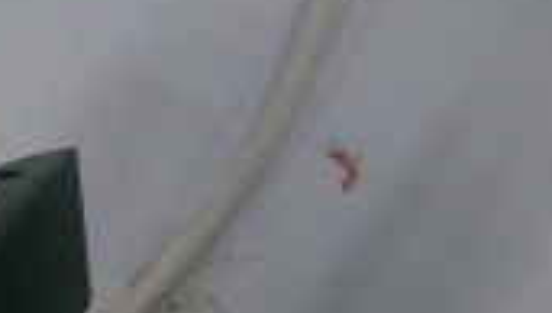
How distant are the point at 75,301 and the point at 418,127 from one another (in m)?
0.10

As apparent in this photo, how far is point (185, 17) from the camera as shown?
0.19 m

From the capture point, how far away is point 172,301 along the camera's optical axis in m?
0.18

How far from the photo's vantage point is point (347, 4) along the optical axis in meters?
0.18

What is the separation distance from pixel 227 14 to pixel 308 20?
2.2 cm

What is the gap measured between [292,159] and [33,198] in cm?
9.5

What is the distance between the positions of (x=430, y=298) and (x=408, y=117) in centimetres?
4.6

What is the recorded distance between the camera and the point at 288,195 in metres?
0.18

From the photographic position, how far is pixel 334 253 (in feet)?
0.58

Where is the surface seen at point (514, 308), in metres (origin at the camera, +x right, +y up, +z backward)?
(0.059, -0.037, -0.170)

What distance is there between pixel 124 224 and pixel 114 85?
0.122 ft

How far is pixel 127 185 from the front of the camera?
0.601 feet

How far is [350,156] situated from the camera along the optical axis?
0.588 feet

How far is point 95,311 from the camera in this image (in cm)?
18.0

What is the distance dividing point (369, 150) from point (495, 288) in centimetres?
4.6

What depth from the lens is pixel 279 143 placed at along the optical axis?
0.593 ft

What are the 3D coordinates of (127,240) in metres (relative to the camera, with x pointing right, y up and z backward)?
(-0.038, -0.022, -0.181)

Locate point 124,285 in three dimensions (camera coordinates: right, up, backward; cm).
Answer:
(-3.9, -3.3, -18.0)
